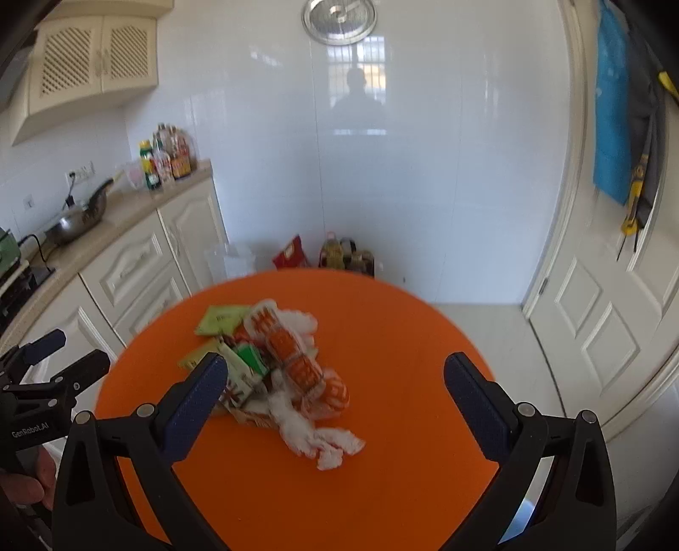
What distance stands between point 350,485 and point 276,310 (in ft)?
0.681

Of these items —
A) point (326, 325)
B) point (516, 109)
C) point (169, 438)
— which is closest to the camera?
point (169, 438)

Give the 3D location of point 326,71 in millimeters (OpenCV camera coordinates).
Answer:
(-26, -764, 739)

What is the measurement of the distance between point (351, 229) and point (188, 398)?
1.093m

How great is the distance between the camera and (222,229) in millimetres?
1173

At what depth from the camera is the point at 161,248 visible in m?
0.781

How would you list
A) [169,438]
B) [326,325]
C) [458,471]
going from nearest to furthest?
[169,438] < [458,471] < [326,325]

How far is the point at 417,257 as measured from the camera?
1.167m

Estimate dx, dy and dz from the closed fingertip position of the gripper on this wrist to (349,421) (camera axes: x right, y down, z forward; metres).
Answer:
(0.016, 0.109, 0.109)

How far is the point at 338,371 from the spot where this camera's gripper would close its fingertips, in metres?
0.175

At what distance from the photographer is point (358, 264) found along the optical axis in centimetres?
111.6

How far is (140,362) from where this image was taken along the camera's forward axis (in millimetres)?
294

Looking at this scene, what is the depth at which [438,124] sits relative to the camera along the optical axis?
80.3 cm

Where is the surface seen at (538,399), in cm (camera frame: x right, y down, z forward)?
(88.2, 51.8, 77.1)

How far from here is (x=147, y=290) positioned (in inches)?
28.43

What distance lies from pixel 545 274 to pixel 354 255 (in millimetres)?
981

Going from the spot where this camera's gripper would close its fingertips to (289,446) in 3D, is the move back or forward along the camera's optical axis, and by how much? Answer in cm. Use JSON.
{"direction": "forward", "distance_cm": 7.7}

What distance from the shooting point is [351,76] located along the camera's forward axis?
741 mm

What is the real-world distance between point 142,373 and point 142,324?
1.826 ft

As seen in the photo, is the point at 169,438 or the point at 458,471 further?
the point at 458,471

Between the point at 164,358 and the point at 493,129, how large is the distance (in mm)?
1211

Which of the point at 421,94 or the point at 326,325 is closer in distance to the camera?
the point at 326,325

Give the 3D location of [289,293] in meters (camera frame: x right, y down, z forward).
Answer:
(-0.069, 0.022, 0.407)

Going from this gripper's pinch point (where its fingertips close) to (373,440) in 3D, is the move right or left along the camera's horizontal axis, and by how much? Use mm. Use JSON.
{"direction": "right", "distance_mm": 39}

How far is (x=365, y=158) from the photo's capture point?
93.2 centimetres

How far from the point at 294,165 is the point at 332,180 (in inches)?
6.70

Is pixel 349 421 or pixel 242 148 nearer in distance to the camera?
pixel 349 421
